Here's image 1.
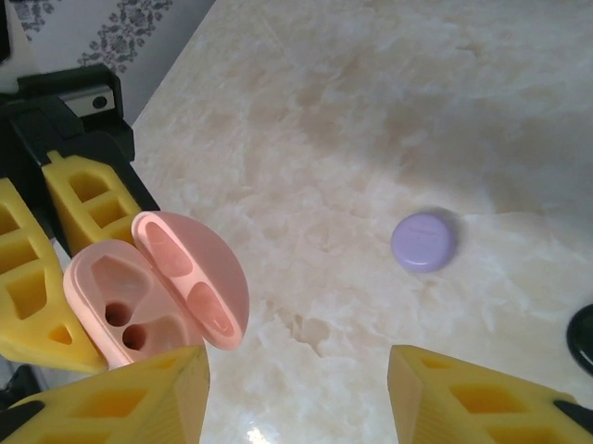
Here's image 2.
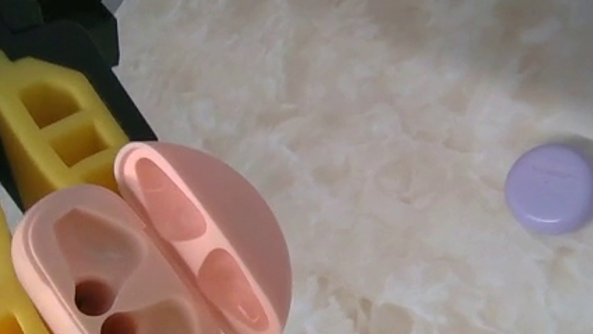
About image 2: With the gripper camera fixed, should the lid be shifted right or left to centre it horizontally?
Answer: Right
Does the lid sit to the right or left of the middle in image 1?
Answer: Left
